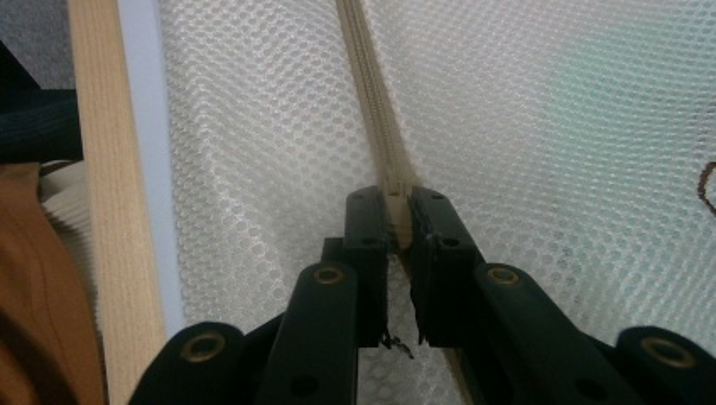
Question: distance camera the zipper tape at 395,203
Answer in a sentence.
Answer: Looking through the camera, the zipper tape at 395,203 is about 4.0 inches away.

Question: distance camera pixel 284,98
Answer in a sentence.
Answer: Looking through the camera, pixel 284,98 is about 5.5 inches away.

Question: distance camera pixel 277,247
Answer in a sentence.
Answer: Looking through the camera, pixel 277,247 is about 4.7 inches away.

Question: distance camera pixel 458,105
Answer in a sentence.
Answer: Looking through the camera, pixel 458,105 is about 5.7 inches away.

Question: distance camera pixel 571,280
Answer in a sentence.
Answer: Looking through the camera, pixel 571,280 is about 4.9 inches away.

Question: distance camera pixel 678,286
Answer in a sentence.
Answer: Looking through the camera, pixel 678,286 is about 4.9 inches away.

